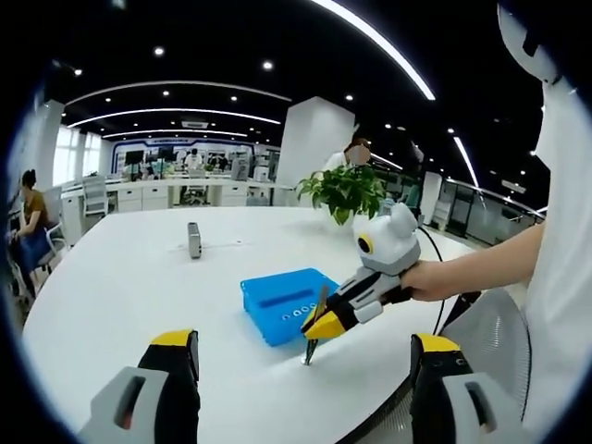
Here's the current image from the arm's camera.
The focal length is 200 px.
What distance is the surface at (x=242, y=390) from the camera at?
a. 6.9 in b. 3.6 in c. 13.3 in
a
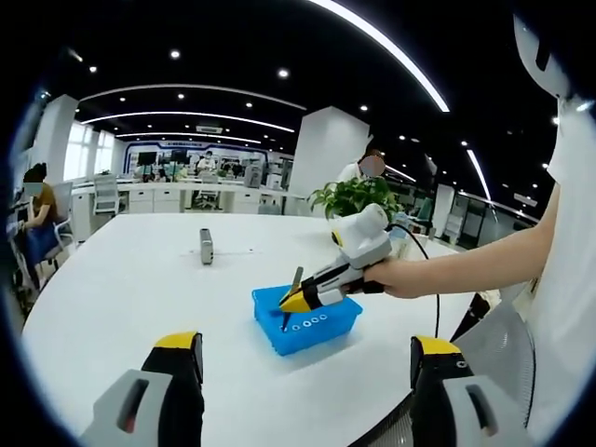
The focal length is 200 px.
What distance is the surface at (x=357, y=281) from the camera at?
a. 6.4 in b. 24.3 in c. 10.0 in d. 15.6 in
c
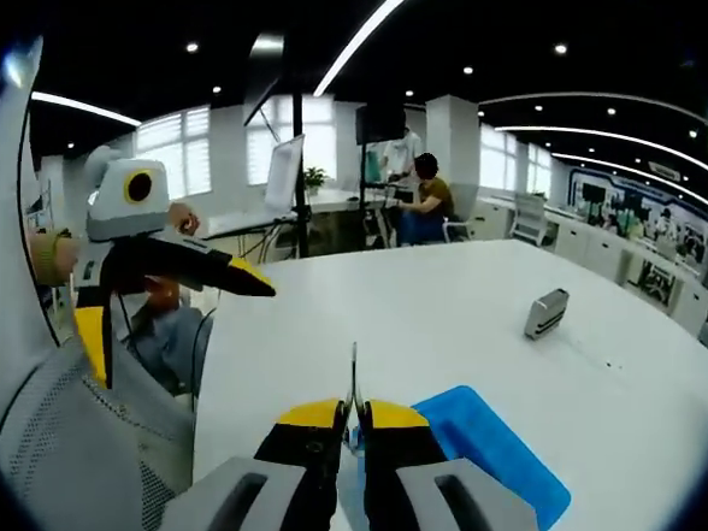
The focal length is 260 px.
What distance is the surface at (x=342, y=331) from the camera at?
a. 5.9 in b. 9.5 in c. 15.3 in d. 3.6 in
c
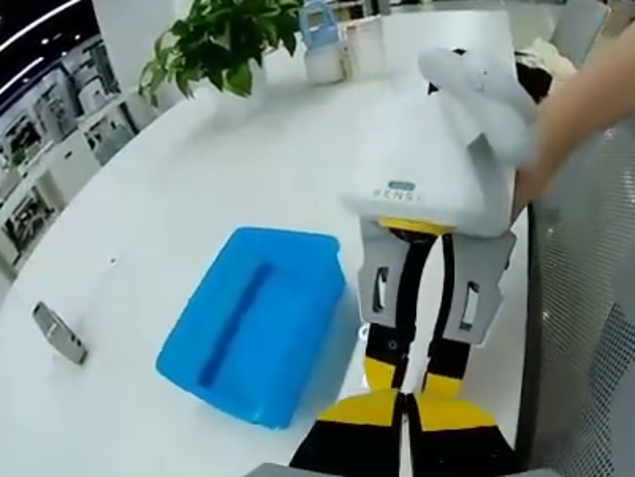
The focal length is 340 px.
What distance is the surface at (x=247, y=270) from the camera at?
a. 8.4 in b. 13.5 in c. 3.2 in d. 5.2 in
b
